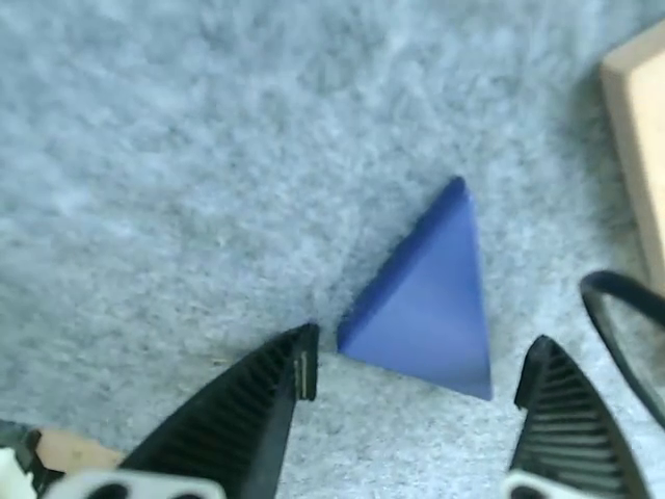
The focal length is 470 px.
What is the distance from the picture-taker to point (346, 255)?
9.9cm

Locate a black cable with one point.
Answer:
(632, 289)

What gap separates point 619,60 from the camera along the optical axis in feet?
0.248

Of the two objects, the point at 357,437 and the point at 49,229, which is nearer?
the point at 49,229

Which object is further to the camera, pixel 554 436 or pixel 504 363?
pixel 504 363

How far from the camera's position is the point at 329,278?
103mm

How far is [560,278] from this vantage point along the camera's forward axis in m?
0.112

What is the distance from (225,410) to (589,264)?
0.287 ft

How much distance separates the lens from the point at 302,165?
8.5 cm

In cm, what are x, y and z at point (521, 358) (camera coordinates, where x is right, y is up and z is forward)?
(4.9, -3.0, 13.1)

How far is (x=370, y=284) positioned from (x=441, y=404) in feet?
0.189

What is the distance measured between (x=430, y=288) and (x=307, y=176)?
0.035 metres

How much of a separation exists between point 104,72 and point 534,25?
0.218ft

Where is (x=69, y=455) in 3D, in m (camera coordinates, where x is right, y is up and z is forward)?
(-0.083, -0.062, 0.141)

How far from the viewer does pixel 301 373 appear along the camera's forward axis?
0.108m

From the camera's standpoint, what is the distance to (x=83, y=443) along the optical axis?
137 mm

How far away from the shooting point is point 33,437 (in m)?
0.128

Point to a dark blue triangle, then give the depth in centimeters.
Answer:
(427, 291), 9.9 centimeters
